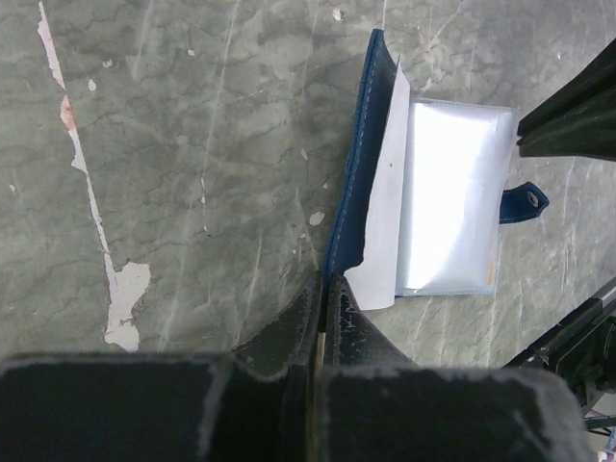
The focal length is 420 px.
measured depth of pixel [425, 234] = 19.9 centimeters
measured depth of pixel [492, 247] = 21.2 centimeters
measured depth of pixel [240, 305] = 16.9 centimeters
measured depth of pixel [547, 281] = 30.8 centimeters
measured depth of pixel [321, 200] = 18.9 centimeters
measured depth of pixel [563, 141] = 18.9 centimeters
